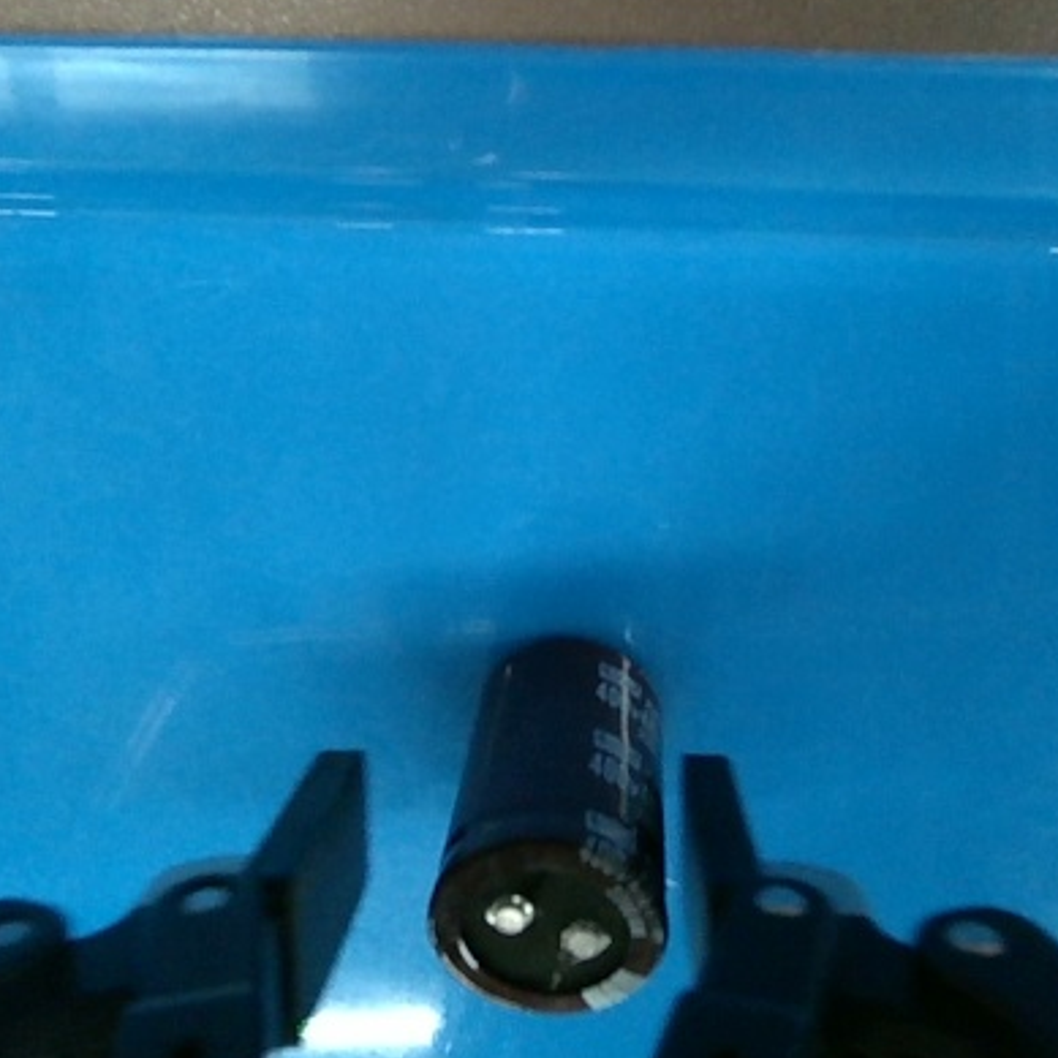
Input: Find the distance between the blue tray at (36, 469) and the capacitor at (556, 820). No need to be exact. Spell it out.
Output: four inches
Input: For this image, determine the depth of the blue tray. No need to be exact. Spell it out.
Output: six inches
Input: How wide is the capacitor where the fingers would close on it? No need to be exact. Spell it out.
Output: one inch
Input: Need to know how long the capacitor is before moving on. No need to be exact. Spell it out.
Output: two inches
